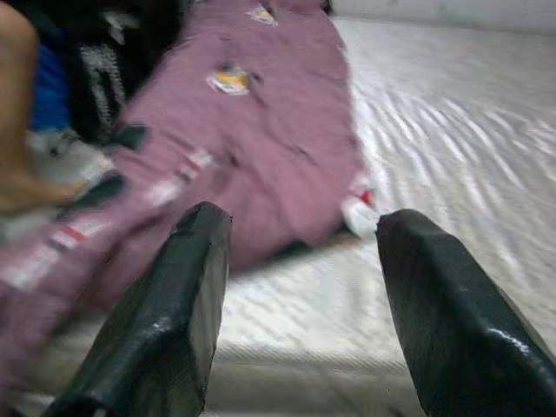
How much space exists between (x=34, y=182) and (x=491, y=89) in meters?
1.206

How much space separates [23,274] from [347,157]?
0.409 meters

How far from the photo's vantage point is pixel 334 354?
1.090 feet

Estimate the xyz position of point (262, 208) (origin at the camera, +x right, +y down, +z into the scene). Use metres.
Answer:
(-0.016, 0.005, 0.382)

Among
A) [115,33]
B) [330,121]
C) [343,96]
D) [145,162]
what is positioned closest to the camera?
[145,162]

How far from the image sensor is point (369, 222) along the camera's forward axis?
44.0 cm

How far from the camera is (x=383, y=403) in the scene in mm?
332

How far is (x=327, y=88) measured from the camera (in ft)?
2.489

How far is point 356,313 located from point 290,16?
40.72 inches

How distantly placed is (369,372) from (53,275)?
0.952ft

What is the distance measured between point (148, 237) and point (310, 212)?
180mm

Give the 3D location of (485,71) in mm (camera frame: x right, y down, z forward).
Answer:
(576, -365, 976)

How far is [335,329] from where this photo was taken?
35.1 centimetres

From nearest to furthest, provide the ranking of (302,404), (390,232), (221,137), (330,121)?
1. (390,232)
2. (302,404)
3. (221,137)
4. (330,121)

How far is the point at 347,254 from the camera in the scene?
42.7cm

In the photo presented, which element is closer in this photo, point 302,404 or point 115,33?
point 302,404

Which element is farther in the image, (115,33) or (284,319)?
(115,33)

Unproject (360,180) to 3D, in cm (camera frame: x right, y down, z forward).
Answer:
(11.4, -3.2, 48.8)

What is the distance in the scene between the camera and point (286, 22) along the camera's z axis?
3.541 feet

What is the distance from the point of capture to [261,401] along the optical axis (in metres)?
0.333

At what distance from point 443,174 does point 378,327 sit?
0.326m

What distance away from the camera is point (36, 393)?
0.337m

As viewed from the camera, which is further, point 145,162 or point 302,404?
point 145,162
